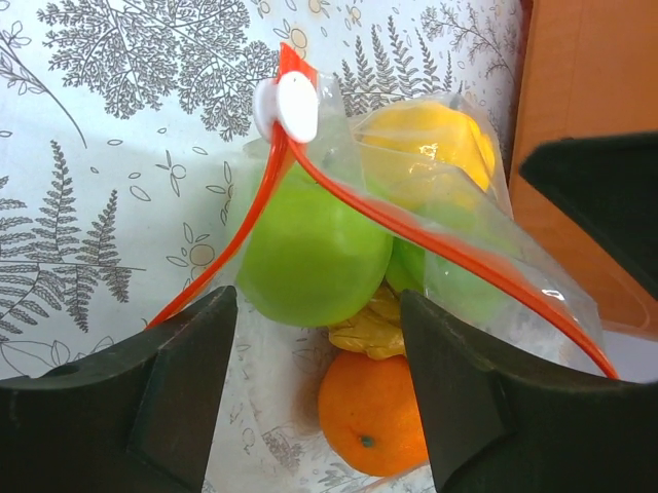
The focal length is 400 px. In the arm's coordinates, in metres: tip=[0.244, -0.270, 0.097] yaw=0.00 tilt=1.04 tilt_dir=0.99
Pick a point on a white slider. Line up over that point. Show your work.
White slider: pixel (300, 115)
Going straight down, the gripper lands at: (289, 292)
Offset right in the picture ~ -0.028 m, after correcting for the viewing angle (in raw pixels, the point is right of the landing spot)
Offset up in the picture ~ 0.057 m
Picture right, in the arm's axes = (cos(yaw), sin(yaw)) = (cos(0.00), sin(0.00)) = (1.000, 0.000)
Picture up, in the arm's axes = (-sin(yaw), cos(yaw)) = (0.000, 1.000)
Move = offset right * picture right + offset up * picture up = -0.028 * (1.000, 0.000) + 0.057 * (0.000, 1.000) = (-0.028, 0.057) m
Goal = tip + move = (0.244, -0.270) + (-0.028, 0.057) = (0.216, -0.213) m
Length of the move = sqrt((-0.028)**2 + 0.057**2) = 0.064 m
Lined up already (within 0.02 m)? 0.064 >= 0.02, so no
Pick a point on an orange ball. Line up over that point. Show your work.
Orange ball: pixel (371, 425)
Going straight down, the gripper lands at: (289, 292)
Offset right in the picture ~ 0.058 m
Offset up in the picture ~ -0.078 m
Picture right, in the arm's axes = (cos(yaw), sin(yaw)) = (cos(0.00), sin(0.00)) = (1.000, 0.000)
Picture up, in the arm's axes = (-sin(yaw), cos(yaw)) = (0.000, 1.000)
Move = offset right * picture right + offset up * picture up = 0.058 * (1.000, 0.000) + (-0.078) * (0.000, 1.000) = (0.058, -0.078) m
Goal = tip + move = (0.244, -0.270) + (0.058, -0.078) = (0.302, -0.348) m
Length of the move = sqrt(0.058**2 + (-0.078)**2) = 0.097 m
Lined up already (within 0.02 m)? 0.097 >= 0.02, so no
